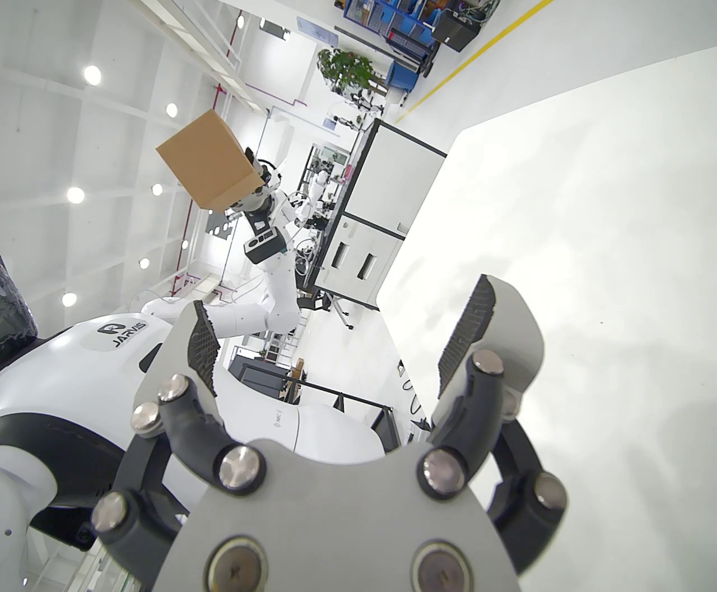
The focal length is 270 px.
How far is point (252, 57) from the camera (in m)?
5.336
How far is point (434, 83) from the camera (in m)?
3.491
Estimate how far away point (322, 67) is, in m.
4.503
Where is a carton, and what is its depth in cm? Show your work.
Location: (209, 160)
Endpoints: (182, 185), (239, 144)
Span in pixels = √((239 - 182)² + (185 - 144)²) = 70 px
Real span ≈ 8.0 cm
Depth = focal length · real span / span in pixels = 270 · 8.0 / 70 = 30.9 cm
